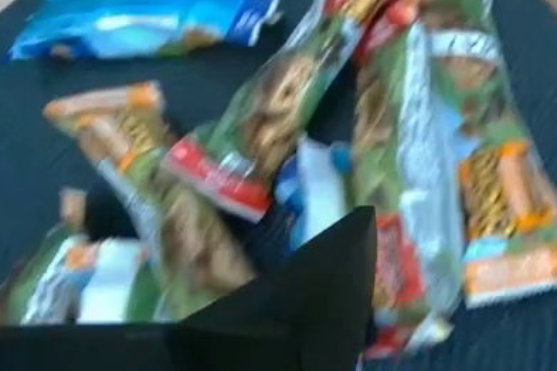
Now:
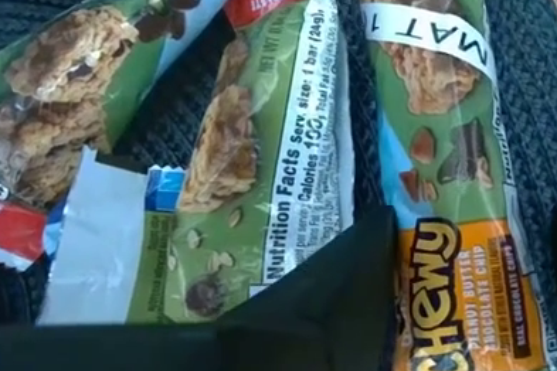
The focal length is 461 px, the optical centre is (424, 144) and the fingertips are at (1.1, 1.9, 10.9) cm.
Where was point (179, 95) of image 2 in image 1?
[336, 99]
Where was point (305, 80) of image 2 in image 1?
[412, 75]
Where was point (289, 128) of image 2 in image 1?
[405, 103]
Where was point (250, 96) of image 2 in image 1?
[384, 88]
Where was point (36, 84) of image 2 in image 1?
[266, 101]
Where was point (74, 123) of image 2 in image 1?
[286, 123]
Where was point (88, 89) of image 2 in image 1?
[293, 101]
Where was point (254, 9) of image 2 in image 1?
[377, 41]
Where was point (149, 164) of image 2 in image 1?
[329, 142]
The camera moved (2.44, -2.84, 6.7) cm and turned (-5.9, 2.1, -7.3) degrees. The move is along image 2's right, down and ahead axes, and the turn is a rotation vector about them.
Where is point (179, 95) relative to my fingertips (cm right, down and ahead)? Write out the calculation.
In image 1: (336, 99)
Lens distortion: small
Without the rotation = (336, 99) rotated by (5.9, -2.1, 7.3) degrees = (326, 38)
Parallax in x = 326 - 179 = 147 px
Pixels from centre = 326 - 424 = -98 px
Depth = (focal length * move right - pixels from centre * move ahead) / parallax = (461 * 2.44 - (-98) * 6.7) / 147 = (1124.84 - (-656.6)) / 147 = 1781.44 / 147 = 12.1 cm
Right of the camera = (x - centre x) * depth / focal length = (179 - 424) * 12.1 / 461 = -6.4 cm
Down from the camera = (y - centre y) * depth / focal length = (95 - 144) * 12.1 / 461 = -1.3 cm
From the fingertips = (right, down, depth) - fingertips = (-6.4, -1.3, 12.1) - (1.1, 1.9, 10.9) = (-7.5, -3.2, 1.2) cm
Between the fingers? no
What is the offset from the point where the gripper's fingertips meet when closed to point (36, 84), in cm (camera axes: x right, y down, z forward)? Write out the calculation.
In image 1: (266, 101)
Lens distortion: small
Without the rotation = (266, 101) rotated by (5.9, -2.1, 7.3) degrees = (254, 30)
Parallax in x = 254 - 36 = 218 px
Pixels from centre = 254 - 424 = -170 px
Depth = (focal length * move right - pixels from centre * move ahead) / parallax = (461 * 2.44 - (-170) * 6.7) / 218 = (1124.84 - (-1139)) / 218 = 2263.84 / 218 = 10.4 cm
Right of the camera ≈ -8.9 cm
Down from the camera ≈ -1.4 cm
From the fingertips = (right, down, depth) - fingertips = (-8.9, -1.4, 10.4) - (1.1, 1.9, 10.9) = (-10.0, -3.3, -0.5) cm
Between the fingers? no
